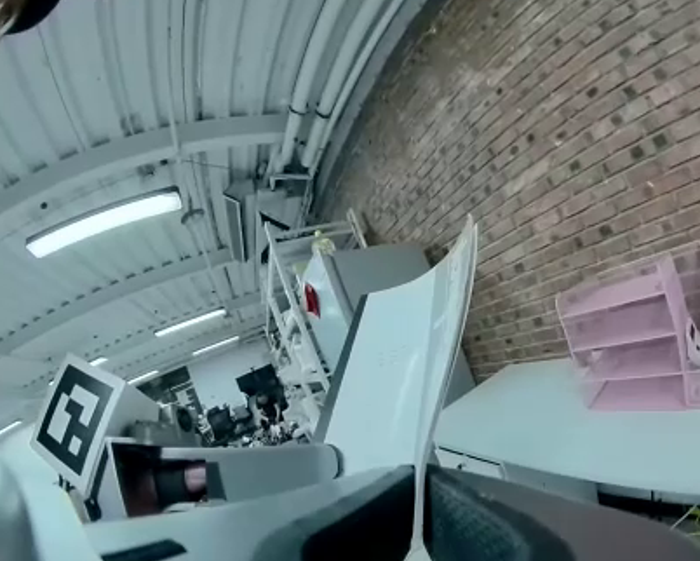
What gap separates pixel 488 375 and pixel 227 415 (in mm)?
5463

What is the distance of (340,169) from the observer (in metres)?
2.06

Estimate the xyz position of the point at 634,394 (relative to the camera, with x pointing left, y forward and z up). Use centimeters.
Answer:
(-59.8, 31.4, -21.8)

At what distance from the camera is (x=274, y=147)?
1983 mm

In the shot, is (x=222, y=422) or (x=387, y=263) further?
(x=222, y=422)

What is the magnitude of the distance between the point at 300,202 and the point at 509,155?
6.353 feet

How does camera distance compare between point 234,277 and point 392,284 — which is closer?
point 392,284

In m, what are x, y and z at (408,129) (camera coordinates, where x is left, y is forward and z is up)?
(-0.264, 1.304, 0.790)

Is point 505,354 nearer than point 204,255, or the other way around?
point 505,354

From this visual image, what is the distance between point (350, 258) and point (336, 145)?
1313 millimetres

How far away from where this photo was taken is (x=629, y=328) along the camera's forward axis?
339mm

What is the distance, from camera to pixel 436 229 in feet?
4.19

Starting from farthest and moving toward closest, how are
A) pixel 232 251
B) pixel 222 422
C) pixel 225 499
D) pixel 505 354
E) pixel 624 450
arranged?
pixel 222 422, pixel 232 251, pixel 505 354, pixel 624 450, pixel 225 499

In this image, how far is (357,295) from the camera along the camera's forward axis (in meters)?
1.09

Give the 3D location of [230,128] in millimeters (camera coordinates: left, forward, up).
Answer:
(843, 1762, 1050)

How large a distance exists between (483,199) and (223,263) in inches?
122.80

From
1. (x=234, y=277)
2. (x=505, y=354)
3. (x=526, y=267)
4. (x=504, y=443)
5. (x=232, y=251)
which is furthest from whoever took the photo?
(x=234, y=277)

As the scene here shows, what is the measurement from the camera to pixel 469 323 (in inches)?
46.69

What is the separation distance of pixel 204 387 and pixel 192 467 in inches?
219.94

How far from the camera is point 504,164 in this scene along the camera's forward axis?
87.5cm

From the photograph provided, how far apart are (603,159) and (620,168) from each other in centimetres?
6.1

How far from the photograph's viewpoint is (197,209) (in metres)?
2.04

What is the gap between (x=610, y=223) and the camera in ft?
1.84
